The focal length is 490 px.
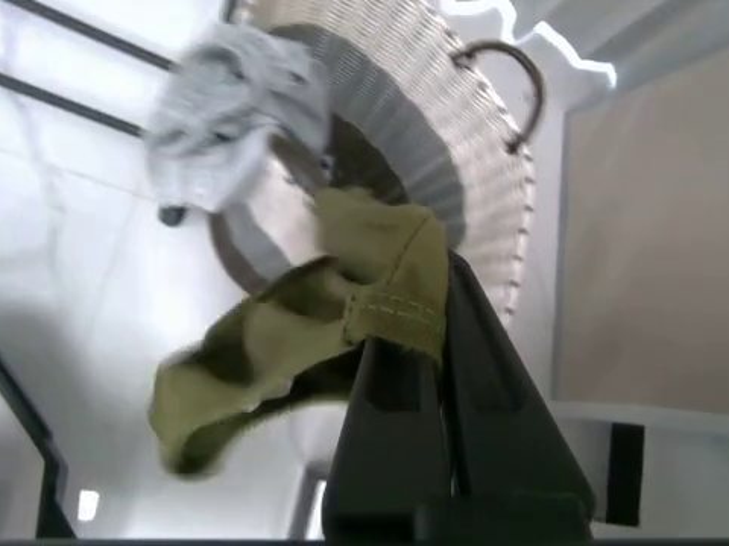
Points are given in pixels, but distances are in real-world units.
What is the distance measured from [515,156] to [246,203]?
1.164 feet

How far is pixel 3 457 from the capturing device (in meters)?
0.534

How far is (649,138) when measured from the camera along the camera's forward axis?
1126mm

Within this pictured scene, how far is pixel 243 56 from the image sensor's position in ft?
1.300

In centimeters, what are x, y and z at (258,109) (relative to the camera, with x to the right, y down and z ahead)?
(-9.3, -14.5, 43.9)

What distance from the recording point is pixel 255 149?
1.525 feet

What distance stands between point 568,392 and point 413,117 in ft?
2.469

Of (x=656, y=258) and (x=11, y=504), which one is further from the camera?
(x=656, y=258)

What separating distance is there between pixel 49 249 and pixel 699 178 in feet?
4.055

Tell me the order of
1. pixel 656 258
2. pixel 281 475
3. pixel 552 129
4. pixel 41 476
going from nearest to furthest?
pixel 41 476 → pixel 281 475 → pixel 656 258 → pixel 552 129

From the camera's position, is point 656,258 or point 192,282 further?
point 656,258

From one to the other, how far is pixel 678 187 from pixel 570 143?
0.350 metres

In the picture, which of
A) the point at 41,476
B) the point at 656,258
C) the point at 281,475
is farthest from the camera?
the point at 656,258

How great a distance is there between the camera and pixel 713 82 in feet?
3.369

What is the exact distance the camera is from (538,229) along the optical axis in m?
1.242

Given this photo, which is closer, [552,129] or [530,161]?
[530,161]

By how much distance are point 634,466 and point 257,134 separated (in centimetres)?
116.4

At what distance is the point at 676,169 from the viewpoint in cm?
104.5

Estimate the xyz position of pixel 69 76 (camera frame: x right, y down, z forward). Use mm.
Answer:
(-507, -338, 856)

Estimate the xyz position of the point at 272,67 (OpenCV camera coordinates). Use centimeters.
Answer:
(-7.6, -17.0, 40.8)

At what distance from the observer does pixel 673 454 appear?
1048 millimetres

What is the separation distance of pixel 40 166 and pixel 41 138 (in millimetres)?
47

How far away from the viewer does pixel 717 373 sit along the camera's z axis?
2.858 feet
